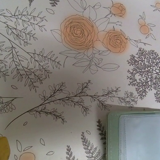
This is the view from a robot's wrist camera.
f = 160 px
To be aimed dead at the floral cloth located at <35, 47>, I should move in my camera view up.
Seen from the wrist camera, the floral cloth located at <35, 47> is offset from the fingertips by 50mm left.
